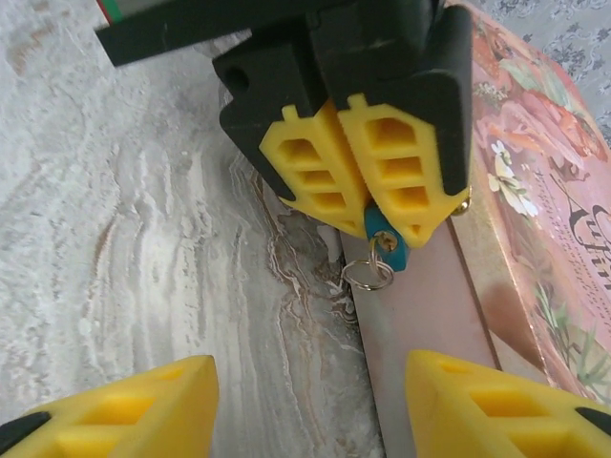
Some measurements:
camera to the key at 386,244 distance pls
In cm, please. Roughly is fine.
The depth is 12 centimetres.
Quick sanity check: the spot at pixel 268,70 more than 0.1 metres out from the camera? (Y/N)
N
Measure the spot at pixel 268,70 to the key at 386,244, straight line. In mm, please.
About 64 millimetres.
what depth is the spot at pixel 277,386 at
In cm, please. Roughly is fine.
It's about 16 centimetres away.
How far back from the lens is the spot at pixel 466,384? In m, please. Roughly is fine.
0.07 metres from the camera.
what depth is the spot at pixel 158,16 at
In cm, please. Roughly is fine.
It's about 7 centimetres away.
